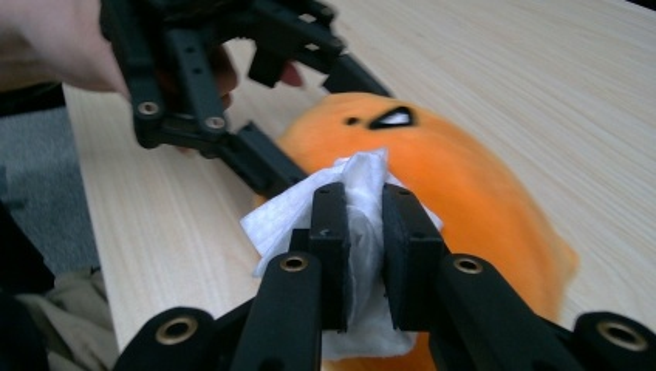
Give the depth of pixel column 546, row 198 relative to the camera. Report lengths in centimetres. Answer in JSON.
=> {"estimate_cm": 22.7}
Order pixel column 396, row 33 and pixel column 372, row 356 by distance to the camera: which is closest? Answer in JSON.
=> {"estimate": "pixel column 372, row 356"}
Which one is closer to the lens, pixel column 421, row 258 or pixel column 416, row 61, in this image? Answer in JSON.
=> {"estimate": "pixel column 421, row 258"}
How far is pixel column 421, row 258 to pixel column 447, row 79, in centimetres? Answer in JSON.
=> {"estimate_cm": 28.3}
